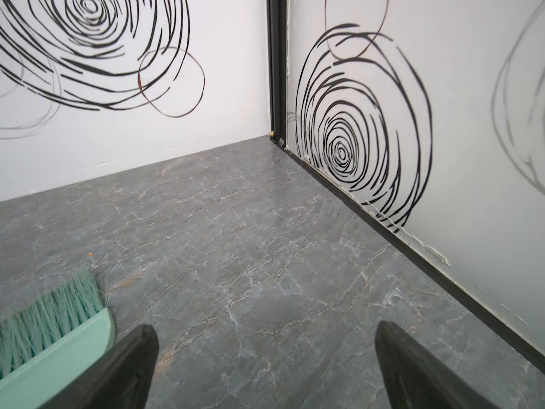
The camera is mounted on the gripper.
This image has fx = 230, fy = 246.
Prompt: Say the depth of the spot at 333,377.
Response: 172mm

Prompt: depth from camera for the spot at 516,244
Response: 216mm

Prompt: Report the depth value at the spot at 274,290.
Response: 228mm

